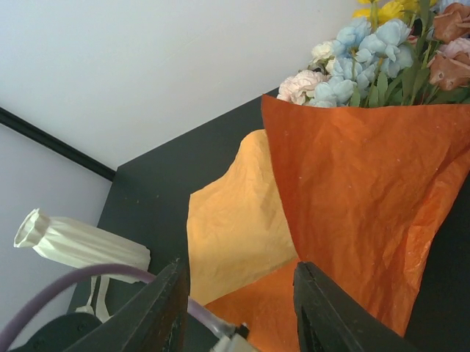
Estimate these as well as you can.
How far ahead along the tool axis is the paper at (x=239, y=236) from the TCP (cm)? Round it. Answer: 31 cm
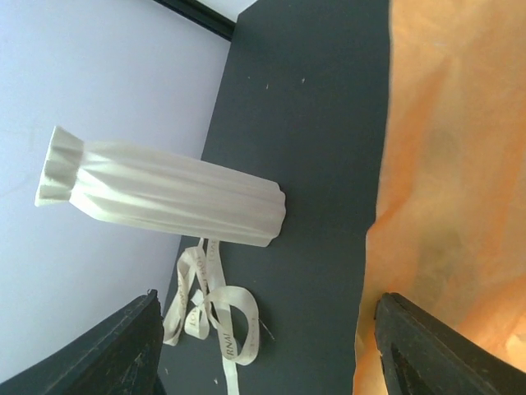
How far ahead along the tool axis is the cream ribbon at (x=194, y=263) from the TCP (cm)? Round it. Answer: 34 cm
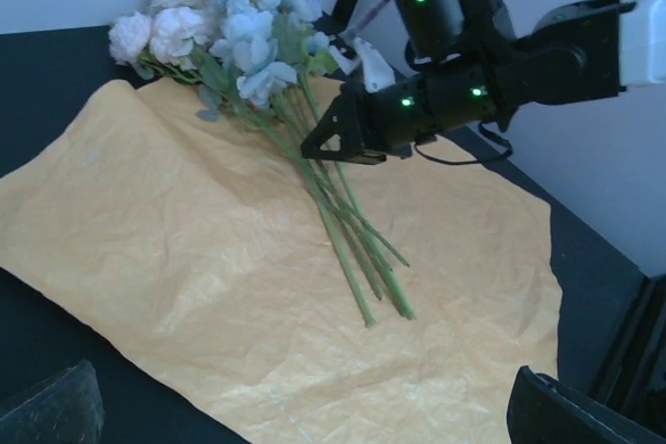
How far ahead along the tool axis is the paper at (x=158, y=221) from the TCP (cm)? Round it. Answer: 29 cm
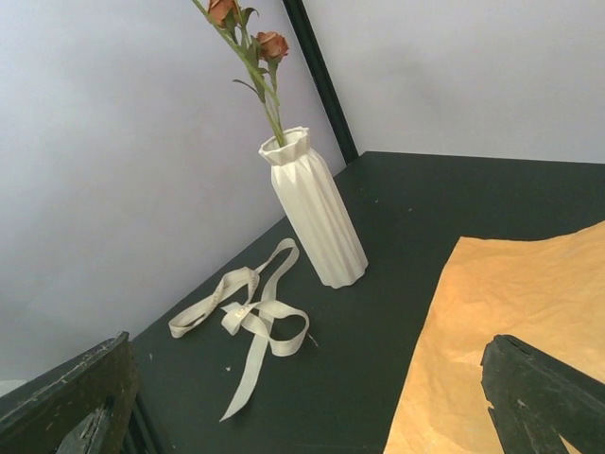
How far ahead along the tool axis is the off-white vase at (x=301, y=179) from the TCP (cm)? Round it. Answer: 38 cm
